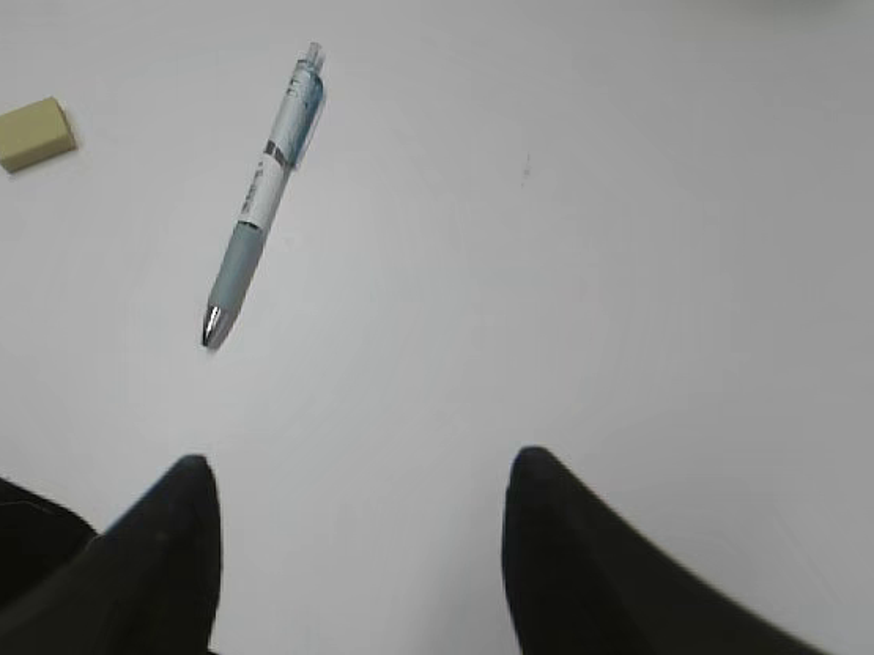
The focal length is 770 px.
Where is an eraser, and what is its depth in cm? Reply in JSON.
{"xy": [29, 133], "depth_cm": 33.1}
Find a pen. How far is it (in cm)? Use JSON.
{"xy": [257, 213], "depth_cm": 32.4}
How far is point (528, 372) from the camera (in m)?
0.316
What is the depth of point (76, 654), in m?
0.070
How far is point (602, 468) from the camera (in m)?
0.306
